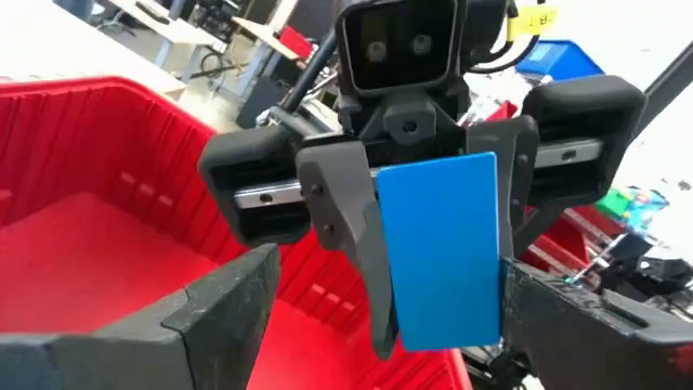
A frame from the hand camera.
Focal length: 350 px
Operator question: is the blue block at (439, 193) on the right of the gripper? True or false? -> true
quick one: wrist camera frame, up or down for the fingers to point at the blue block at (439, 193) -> up
